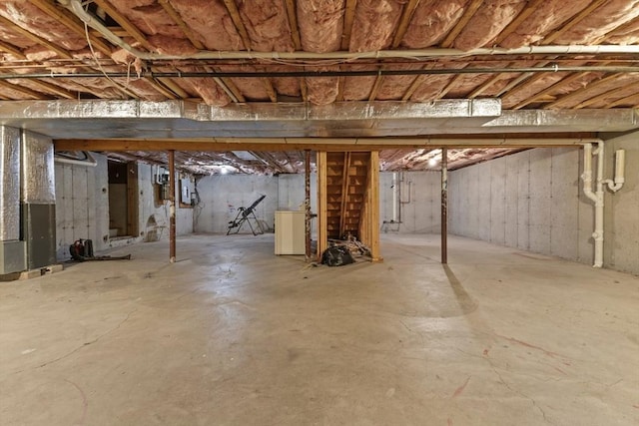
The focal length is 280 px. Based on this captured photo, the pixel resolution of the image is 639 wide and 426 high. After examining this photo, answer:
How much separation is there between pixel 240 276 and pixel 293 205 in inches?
257

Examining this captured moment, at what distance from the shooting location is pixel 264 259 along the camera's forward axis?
4906 millimetres

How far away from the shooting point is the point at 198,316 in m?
2.37

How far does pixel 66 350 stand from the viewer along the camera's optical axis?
182 cm

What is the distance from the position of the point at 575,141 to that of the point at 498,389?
4.51 m

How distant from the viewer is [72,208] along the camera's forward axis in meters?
5.52

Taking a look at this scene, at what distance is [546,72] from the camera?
7.94ft

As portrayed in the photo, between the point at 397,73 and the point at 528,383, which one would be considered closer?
the point at 528,383

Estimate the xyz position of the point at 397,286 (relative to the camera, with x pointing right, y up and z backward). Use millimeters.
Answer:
(921, -868, -3252)

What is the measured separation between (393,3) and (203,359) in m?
2.48

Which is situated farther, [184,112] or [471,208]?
[471,208]

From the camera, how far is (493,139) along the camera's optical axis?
4344 mm

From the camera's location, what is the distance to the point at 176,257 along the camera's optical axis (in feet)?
16.6

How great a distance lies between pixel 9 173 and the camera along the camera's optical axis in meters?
3.55

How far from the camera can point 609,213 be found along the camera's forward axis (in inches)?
161

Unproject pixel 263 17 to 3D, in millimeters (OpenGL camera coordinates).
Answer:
(-366, 1270, -1796)

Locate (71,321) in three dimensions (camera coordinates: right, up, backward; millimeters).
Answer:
(-2042, -896, -2277)

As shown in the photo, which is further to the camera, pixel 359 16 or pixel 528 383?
pixel 359 16

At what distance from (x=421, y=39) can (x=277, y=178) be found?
861cm

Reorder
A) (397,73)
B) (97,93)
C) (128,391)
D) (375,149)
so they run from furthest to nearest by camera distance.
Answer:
1. (375,149)
2. (97,93)
3. (397,73)
4. (128,391)

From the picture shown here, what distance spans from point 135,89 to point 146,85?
0.14 m

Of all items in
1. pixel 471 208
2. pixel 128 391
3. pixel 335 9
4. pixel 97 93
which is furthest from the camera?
pixel 471 208

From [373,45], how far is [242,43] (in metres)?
0.97
